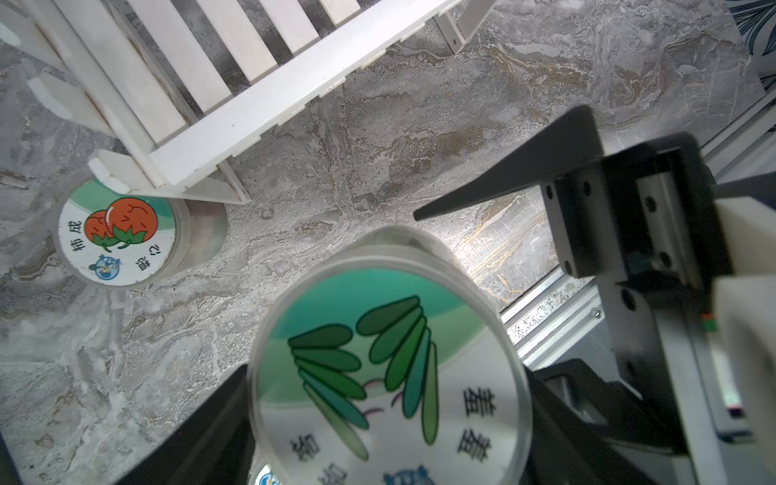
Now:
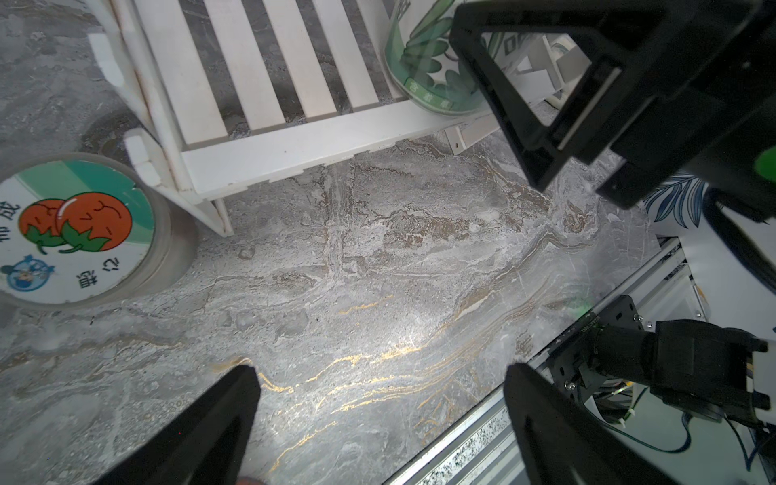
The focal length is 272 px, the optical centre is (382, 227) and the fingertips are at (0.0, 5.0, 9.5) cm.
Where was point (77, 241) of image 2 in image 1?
[126, 238]
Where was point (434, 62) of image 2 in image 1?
out of view
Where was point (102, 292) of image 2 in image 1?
[156, 270]
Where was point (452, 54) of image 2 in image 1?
out of view
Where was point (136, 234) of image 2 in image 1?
[162, 223]
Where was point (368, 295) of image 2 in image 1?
[383, 227]
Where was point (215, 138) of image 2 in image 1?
[176, 130]
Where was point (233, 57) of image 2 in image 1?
[167, 46]
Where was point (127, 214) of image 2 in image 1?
[150, 209]
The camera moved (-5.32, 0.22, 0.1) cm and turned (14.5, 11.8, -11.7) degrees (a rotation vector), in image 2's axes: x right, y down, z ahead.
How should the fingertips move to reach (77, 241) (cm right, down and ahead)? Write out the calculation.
Match in image 1: (126, 238)
Lens distortion: small
Without the rotation = (126, 238) rotated by (-14.5, -11.8, 11.7) degrees = (-18, 246)
Disparity in x = -18 − 77 = -95 px
Pixels from centre = -18 − 382 = -400 px
Depth = (focal length × move right − pixels from centre × move ahead) ÷ disparity = (272 × (-5.32) − (-400) × 0.1) ÷ (-95) = (-1447.04 − (-40)) ÷ (-95) = -1407.04 ÷ (-95) = 14.8 cm
Right of the camera = (x − centre x) × depth ÷ focal length = (77 − 382) × 14.8 ÷ 272 = -16.6 cm
Down from the camera = (y − centre y) × depth ÷ focal length = (241 − 227) × 14.8 ÷ 272 = 0.8 cm
From the fingertips = (right, down, depth) − fingertips = (-16.6, 0.8, 14.8) − (0.0, 5.0, 9.5) = (-16.6, -4.2, 5.3) cm
If I closed now, would that point be between the fingertips? no
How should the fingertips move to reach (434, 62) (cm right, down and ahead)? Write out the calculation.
Match in image 1: out of view, so can't triangulate
Estimated depth ≈ 16.2 cm
Right of the camera ≈ 3.1 cm
Down from the camera ≈ -9.2 cm
From the fingertips = (right, down, depth) − fingertips = (3.1, -9.2, 16.2) − (0.0, 5.0, 9.5) = (3.1, -14.2, 6.7) cm
If I closed now, would that point be between the fingertips? no
